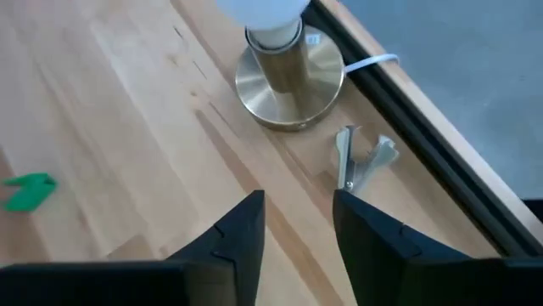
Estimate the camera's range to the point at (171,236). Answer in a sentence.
In this image, the depth of the point at (171,236) is roughly 24.2 centimeters.
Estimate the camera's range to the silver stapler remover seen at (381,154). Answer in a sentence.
In this image, the depth of the silver stapler remover seen at (381,154) is roughly 21.6 centimeters.
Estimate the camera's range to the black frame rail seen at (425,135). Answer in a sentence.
In this image, the depth of the black frame rail seen at (425,135) is roughly 22.2 centimeters.
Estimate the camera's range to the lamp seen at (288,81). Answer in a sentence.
In this image, the depth of the lamp seen at (288,81) is roughly 22.4 centimeters.
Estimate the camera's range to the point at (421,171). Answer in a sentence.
In this image, the depth of the point at (421,171) is roughly 23.6 centimeters.
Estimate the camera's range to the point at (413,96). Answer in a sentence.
In this image, the depth of the point at (413,96) is roughly 23.7 centimeters.
